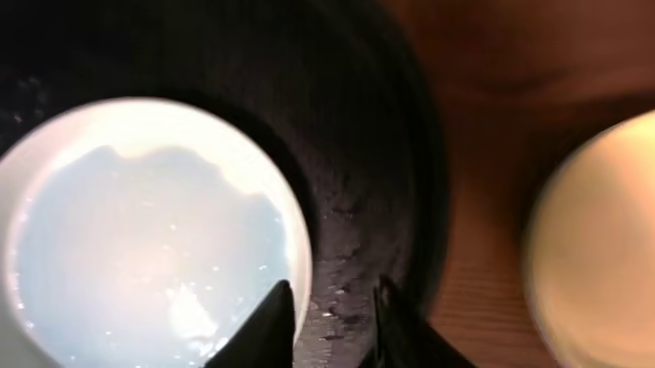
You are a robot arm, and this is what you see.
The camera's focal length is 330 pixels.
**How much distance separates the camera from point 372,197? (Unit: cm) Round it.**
Point 372,197 appears at a camera distance of 20 cm.

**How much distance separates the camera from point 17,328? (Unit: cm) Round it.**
Point 17,328 appears at a camera distance of 19 cm.

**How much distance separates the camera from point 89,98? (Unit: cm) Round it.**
Point 89,98 appears at a camera distance of 19 cm.

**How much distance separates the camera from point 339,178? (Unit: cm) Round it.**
Point 339,178 appears at a camera distance of 20 cm.

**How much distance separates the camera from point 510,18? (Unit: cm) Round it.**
Point 510,18 appears at a camera distance of 21 cm.

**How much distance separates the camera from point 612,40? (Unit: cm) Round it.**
Point 612,40 appears at a camera distance of 22 cm.

